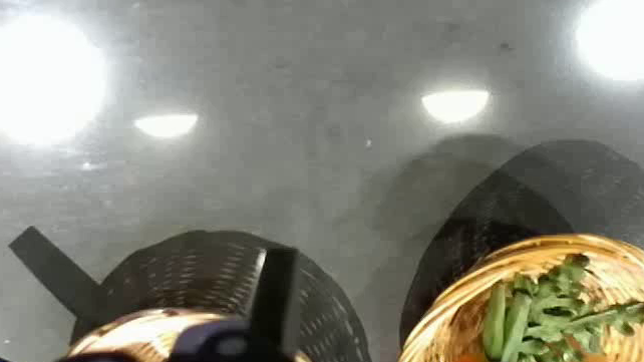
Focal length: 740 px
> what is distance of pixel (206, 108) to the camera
Estimated at 0.353 meters.
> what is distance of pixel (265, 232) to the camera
Estimated at 0.381 meters.
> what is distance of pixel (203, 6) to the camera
Estimated at 0.334 meters.
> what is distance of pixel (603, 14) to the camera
Estimated at 0.360 meters.
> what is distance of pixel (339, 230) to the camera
Estimated at 0.386 meters.
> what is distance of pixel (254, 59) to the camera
Estimated at 0.346 meters.
